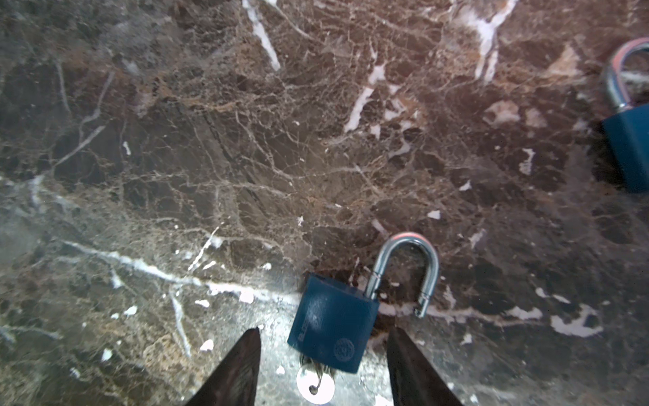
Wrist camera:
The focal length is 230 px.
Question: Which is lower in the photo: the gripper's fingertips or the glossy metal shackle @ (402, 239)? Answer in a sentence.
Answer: In the photo, the gripper's fingertips appear lower than the glossy metal shackle @ (402, 239).

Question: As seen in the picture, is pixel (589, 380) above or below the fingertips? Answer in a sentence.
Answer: Pixel (589, 380) appears below the fingertips in the picture.

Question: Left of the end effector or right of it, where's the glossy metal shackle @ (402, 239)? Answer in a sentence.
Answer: The glossy metal shackle @ (402, 239) lies to the gripper's right.

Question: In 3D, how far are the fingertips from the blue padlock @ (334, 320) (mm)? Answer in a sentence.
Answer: Right now, the blue padlock @ (334, 320) is 17 mm from the gripper tips.

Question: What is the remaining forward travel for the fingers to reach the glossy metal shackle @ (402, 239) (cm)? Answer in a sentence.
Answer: In the gripper's forward direction, the gap from the tips to the glossy metal shackle @ (402, 239) measures 3.6 cm.

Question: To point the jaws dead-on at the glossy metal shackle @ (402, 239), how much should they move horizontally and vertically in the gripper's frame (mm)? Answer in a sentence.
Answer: The sideways and vertical offset from the gripper's axis to the glossy metal shackle @ (402, 239) is 43 mm to the right and 23 mm up.

